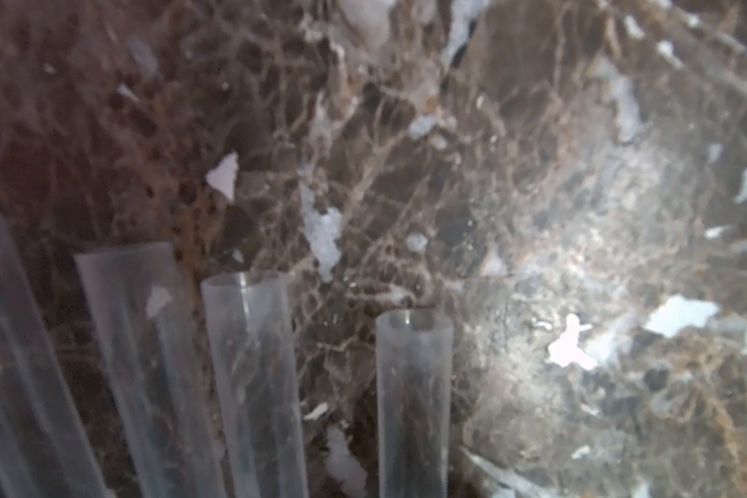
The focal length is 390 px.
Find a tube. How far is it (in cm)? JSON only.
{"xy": [413, 332], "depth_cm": 8.3}
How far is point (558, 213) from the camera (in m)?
0.08
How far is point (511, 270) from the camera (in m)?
0.08
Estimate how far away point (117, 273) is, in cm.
8.1
